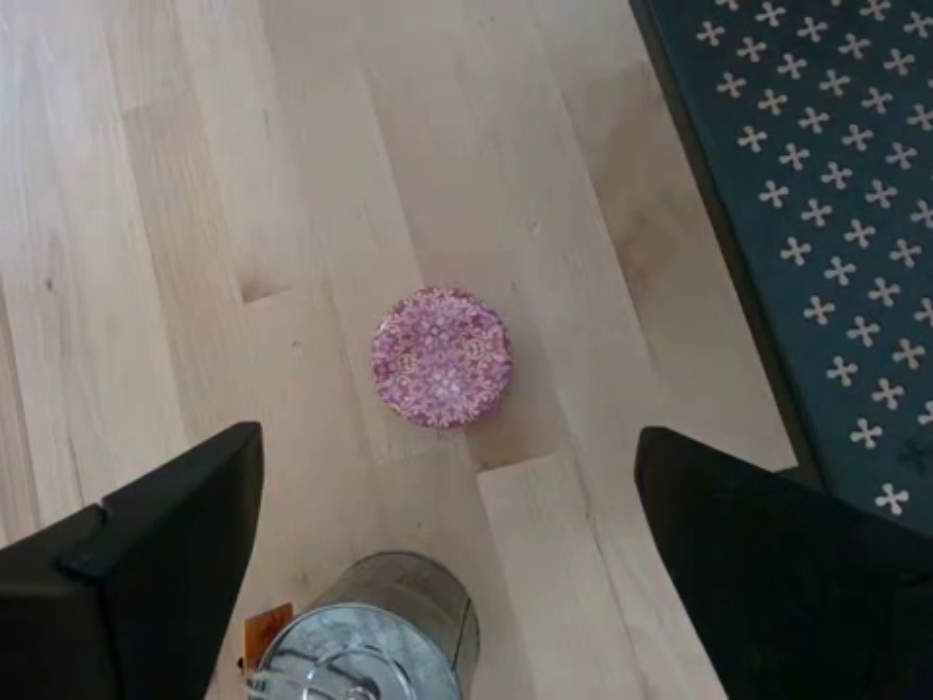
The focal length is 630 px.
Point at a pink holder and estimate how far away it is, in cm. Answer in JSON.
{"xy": [440, 360], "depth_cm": 27.3}
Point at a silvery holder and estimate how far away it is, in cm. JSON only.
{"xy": [372, 627], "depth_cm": 21.9}
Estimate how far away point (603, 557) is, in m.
0.287
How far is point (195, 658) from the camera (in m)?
0.080
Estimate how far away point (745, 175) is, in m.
0.166
